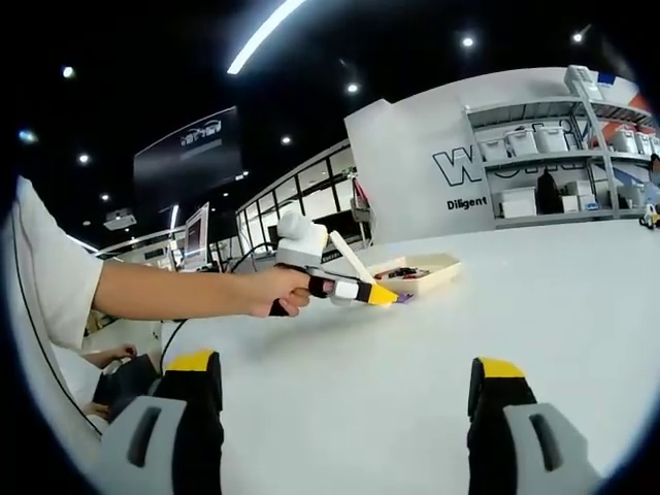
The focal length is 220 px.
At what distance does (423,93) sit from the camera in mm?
2082

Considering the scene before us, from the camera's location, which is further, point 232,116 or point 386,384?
point 232,116

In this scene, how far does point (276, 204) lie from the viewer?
4.870 meters

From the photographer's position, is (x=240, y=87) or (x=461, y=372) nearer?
(x=461, y=372)

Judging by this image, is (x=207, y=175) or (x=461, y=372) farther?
(x=207, y=175)

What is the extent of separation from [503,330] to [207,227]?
89.8 centimetres

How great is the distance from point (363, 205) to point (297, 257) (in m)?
2.586

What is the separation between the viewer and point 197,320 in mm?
470

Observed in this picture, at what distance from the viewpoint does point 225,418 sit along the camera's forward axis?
0.461 ft

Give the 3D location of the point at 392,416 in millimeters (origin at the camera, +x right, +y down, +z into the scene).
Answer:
(38, 117, 129)

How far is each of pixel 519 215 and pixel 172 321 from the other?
8.086 feet

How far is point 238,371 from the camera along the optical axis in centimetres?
22.5

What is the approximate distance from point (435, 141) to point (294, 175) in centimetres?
314.8

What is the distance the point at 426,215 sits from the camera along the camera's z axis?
2.576 meters

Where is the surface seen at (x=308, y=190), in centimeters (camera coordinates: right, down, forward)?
(-68.6, -144.0, 429.5)

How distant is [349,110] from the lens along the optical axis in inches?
111.30

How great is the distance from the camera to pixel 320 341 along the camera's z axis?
27.8 cm

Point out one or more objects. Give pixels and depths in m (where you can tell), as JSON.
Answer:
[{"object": "container", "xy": [437, 270]}, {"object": "white wall", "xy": [413, 170], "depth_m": 2.511}]
